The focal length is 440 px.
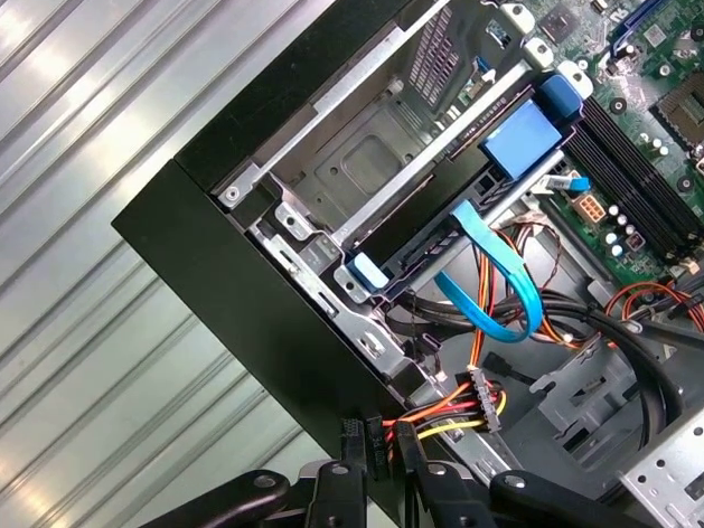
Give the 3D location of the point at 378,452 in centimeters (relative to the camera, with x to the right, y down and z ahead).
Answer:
(1.0, 6.8, 15.8)

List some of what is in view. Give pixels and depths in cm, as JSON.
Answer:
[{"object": "disk", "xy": [421, 246], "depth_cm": 18.9}, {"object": "red-yellow power plug", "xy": [471, 403], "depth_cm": 17.4}]

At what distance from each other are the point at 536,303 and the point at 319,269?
3.52 inches

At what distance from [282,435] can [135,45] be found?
32.4 centimetres

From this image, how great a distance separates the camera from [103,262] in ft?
1.141

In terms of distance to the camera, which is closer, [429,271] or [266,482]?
[266,482]

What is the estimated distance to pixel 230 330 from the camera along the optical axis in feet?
0.559

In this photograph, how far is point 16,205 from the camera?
13.59 inches

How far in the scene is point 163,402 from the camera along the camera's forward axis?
0.352m

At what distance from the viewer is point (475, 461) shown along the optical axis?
175 mm

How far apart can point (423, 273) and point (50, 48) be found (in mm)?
344

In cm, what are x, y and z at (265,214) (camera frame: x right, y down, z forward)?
(-3.5, -2.0, 17.8)

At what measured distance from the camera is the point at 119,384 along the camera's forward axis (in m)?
0.351

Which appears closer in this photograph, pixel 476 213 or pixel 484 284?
pixel 476 213

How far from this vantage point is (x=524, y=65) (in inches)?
7.14

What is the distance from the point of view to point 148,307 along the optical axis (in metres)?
0.349

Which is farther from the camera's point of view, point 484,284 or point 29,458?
point 29,458
